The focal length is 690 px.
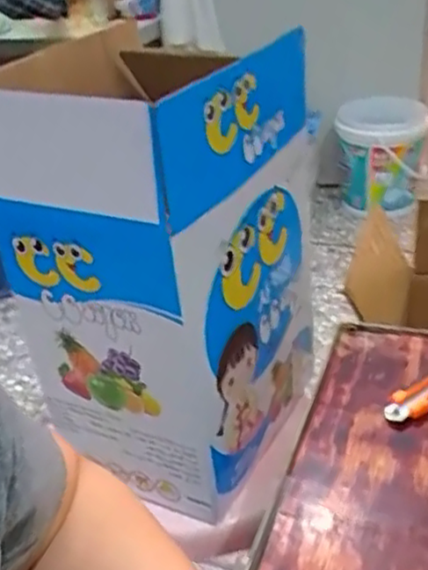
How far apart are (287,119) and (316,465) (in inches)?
15.09

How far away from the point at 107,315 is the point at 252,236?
168 mm

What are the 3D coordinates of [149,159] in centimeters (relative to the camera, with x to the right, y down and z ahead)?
(-5.2, -10.3, 57.4)

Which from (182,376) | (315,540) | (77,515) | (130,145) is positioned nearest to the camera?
(77,515)

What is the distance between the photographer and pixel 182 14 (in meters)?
2.424

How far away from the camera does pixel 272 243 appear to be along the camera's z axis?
76.2 centimetres

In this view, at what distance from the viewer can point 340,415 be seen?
62.8 cm

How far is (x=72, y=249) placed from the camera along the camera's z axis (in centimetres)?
66.2

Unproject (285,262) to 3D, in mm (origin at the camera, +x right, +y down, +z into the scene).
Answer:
(83, -26, 800)

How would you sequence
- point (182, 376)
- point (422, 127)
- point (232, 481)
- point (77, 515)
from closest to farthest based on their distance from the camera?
point (77, 515), point (182, 376), point (232, 481), point (422, 127)

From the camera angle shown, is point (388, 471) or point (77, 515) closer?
point (77, 515)

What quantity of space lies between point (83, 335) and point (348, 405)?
10.95 inches

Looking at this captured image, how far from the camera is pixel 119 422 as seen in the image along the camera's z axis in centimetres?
76.0

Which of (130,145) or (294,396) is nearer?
(130,145)

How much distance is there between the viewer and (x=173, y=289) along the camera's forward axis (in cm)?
62.5

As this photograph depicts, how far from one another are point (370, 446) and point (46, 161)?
0.383 meters

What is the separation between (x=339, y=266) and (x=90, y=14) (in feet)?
3.866

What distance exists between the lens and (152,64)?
825 mm

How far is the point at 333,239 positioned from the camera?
2.190 m

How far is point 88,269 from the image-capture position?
0.661 m

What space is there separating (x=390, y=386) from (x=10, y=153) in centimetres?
41.5

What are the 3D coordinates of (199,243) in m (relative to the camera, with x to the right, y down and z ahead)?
(-0.013, -0.039, 0.662)
